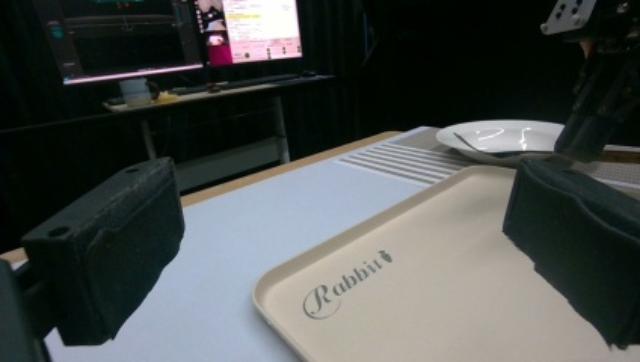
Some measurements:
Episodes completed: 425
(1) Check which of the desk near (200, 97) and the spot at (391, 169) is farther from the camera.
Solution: The desk near (200, 97)
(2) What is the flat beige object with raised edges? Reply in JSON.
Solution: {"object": "tray"}
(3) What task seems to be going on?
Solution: Robot handling tableware
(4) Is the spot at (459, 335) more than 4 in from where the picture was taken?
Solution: Yep
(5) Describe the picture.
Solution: Two dark gripper fingers frame a beige tray on a white table, with a white dish behind it and lit monitors in the dark background.
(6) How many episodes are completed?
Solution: 425 episodes are completed.
